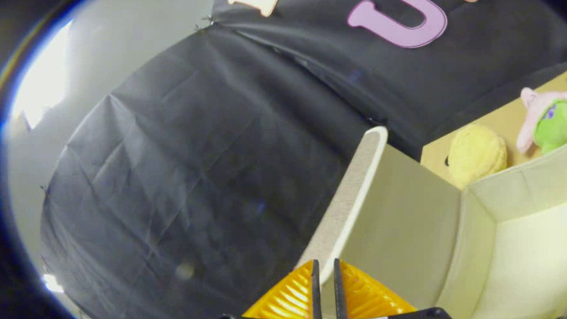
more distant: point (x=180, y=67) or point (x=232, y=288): point (x=180, y=67)
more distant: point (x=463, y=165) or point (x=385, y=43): point (x=385, y=43)
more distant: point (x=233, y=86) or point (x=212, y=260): point (x=233, y=86)
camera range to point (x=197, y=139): 27 in
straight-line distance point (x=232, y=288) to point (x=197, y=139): 22 in
